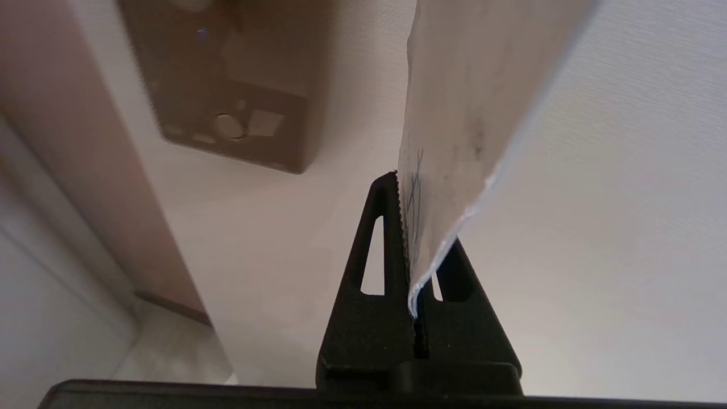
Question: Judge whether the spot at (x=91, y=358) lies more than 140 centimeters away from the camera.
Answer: no

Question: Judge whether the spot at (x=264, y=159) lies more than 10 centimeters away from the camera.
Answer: yes

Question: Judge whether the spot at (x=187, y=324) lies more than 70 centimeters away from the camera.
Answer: yes

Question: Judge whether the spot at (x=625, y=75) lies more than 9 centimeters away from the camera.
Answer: yes

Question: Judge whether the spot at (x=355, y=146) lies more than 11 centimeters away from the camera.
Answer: yes

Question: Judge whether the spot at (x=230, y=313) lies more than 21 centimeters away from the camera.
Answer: yes

